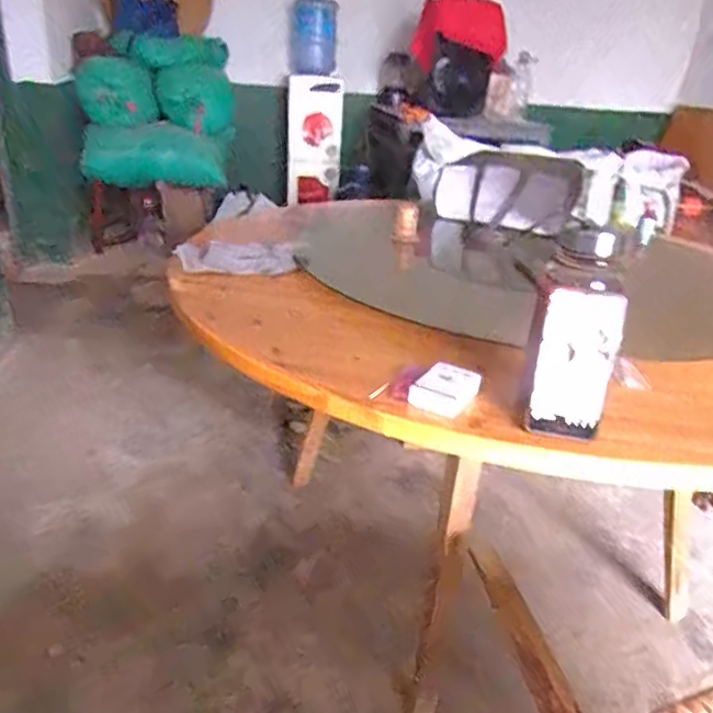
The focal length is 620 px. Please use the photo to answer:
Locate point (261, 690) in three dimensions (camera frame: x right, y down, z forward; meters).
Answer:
(-0.176, 0.620, 1.151)

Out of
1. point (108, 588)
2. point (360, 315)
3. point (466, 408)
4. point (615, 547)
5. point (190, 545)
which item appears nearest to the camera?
point (466, 408)

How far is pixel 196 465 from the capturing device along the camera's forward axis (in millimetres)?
1756

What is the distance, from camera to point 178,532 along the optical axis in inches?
60.42

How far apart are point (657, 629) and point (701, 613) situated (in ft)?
0.355

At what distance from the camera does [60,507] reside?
5.200 ft

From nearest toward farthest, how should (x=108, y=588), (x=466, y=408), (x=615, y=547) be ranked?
(x=466, y=408) < (x=108, y=588) < (x=615, y=547)

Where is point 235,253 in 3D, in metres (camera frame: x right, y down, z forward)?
(-0.219, -0.185, 1.121)

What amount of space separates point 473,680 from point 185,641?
565 mm

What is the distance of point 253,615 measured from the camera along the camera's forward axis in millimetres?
1314

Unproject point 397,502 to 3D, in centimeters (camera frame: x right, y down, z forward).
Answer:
(10.6, 37.7, 159.8)

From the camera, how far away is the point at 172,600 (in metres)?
1.325

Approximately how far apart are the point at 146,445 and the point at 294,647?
99.5cm

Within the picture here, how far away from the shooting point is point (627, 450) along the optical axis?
2.262ft

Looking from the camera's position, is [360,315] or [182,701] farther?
[182,701]

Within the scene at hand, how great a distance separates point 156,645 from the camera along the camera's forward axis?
1.218 m

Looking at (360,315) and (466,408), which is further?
(360,315)

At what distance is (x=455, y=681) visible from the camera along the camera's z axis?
107.8 cm

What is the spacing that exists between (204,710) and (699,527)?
129.0cm

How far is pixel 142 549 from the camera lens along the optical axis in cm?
146.2

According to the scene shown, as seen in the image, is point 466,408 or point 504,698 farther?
point 504,698

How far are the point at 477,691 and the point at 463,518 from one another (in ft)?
1.027

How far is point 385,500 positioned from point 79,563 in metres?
0.732
